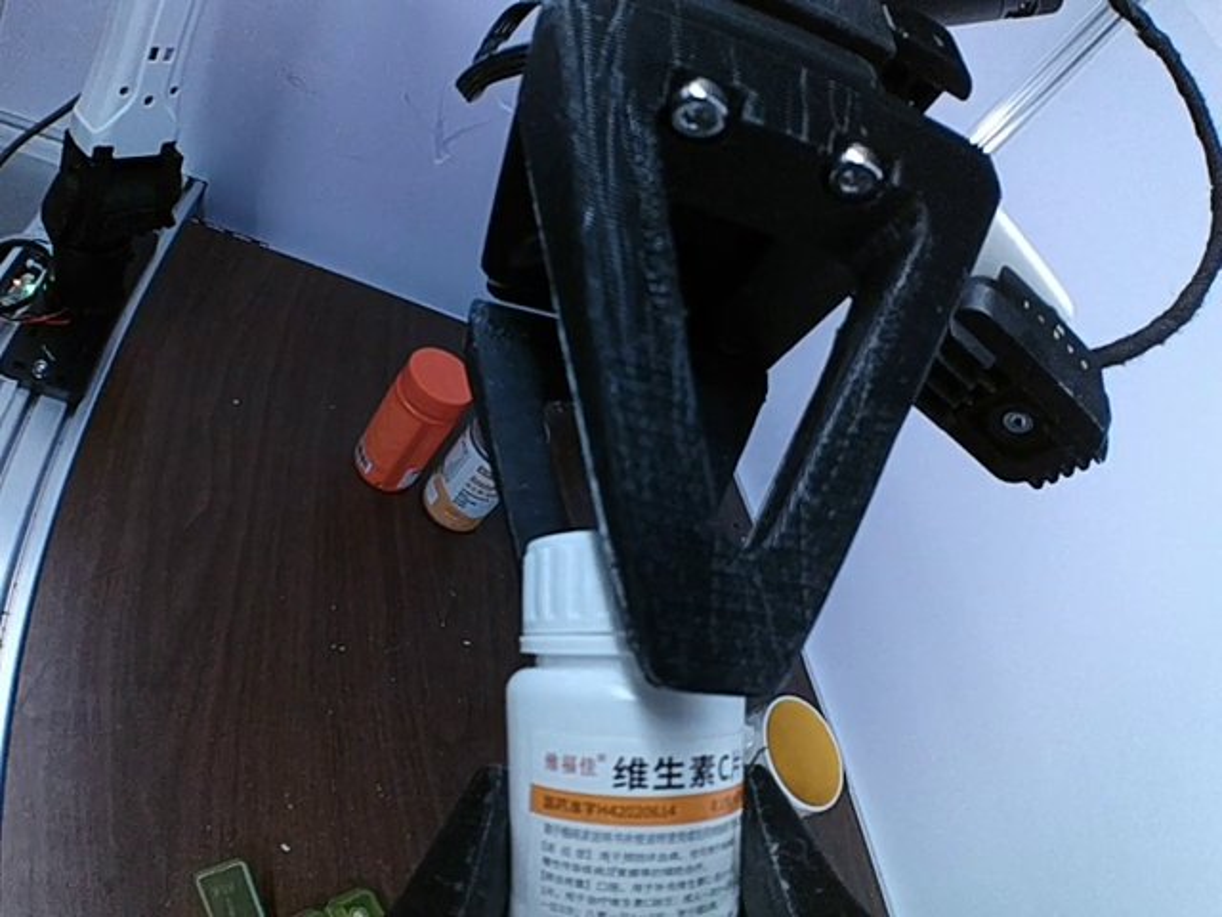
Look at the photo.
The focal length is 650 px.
<question>If this photo were flipped top-to-bottom, which side of the white bottle at x=625, y=768 would the orange bottle at x=426, y=400 be on: left or right?</question>
<answer>left</answer>
<question>A person faces the camera. To push the orange bottle at x=426, y=400 toward the white bottle at x=625, y=768, which way should they slide it, their right or left?</question>
<answer>left</answer>
